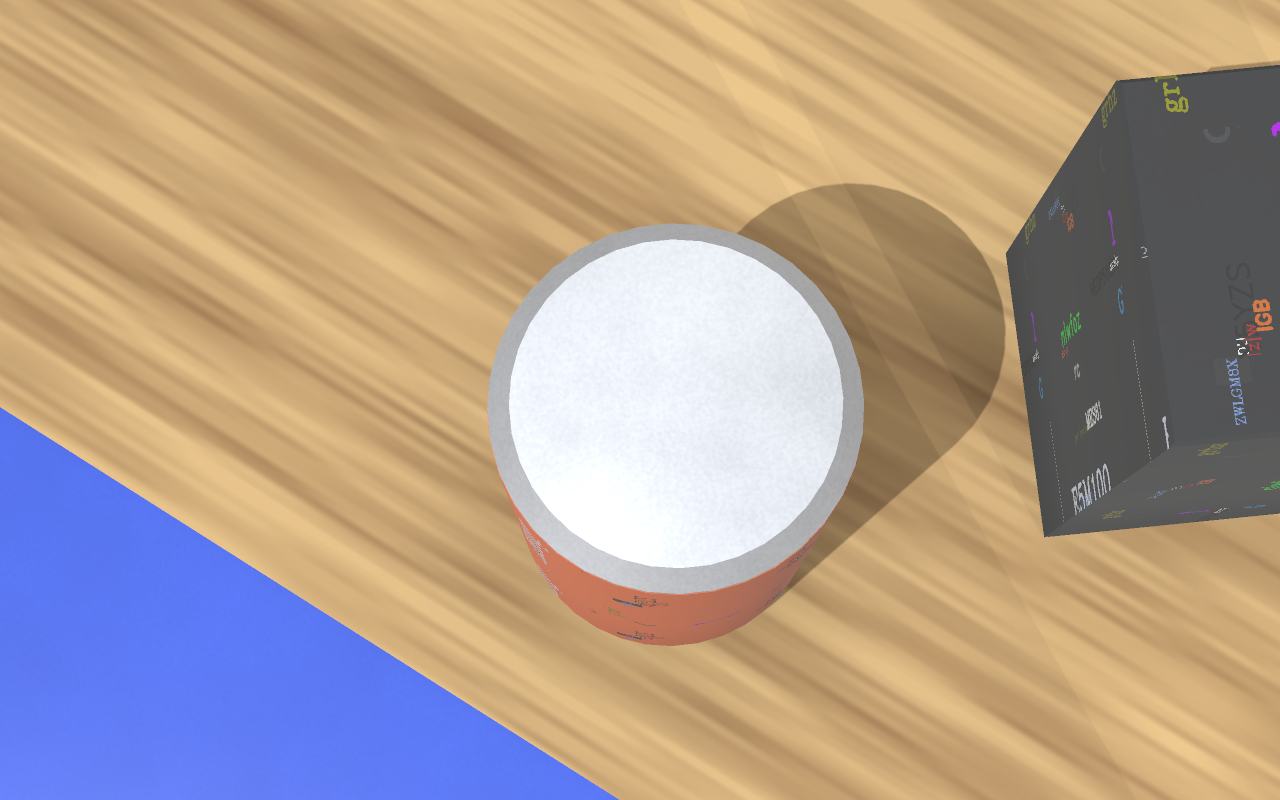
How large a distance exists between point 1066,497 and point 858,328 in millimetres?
67

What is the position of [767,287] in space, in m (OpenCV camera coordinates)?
(0.022, -0.020, 0.392)

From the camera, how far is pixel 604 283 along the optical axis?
1.285 feet

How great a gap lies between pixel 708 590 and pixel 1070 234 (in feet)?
0.38

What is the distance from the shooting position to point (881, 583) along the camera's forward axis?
504 mm

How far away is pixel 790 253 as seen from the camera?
0.52m

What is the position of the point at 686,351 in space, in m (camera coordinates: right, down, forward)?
(0.008, -0.008, 0.389)

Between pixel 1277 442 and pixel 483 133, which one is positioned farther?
pixel 483 133

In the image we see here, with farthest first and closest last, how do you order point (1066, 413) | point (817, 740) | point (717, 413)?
1. point (817, 740)
2. point (1066, 413)
3. point (717, 413)

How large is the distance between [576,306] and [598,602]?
7.0cm

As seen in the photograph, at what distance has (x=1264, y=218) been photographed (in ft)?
1.28

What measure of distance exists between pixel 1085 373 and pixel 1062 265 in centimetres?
2.5

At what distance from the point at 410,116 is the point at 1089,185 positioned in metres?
0.17

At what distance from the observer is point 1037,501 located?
50.8 centimetres

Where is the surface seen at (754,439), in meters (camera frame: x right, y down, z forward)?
(0.020, 0.007, 0.387)

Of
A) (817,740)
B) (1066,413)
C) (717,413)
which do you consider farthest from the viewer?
(817,740)

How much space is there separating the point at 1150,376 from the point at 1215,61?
0.16 m

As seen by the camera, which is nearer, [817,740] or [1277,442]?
[1277,442]

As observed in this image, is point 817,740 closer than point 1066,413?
No

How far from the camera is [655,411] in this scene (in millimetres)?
387

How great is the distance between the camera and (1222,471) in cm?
42.4

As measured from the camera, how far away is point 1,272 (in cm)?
51.8

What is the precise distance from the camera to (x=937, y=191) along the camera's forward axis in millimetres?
521
